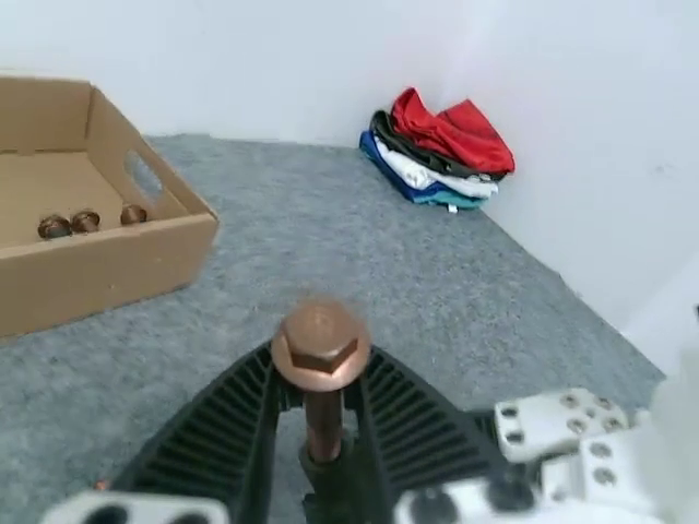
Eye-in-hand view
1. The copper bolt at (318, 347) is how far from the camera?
0.106 m
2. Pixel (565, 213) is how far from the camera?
0.681 m
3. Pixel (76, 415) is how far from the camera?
0.278 m
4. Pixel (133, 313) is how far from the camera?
0.344 m
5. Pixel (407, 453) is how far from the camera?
0.084 m
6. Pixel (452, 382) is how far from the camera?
0.440 m
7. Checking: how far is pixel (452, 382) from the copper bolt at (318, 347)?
0.361 m
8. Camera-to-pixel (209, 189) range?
0.481 m
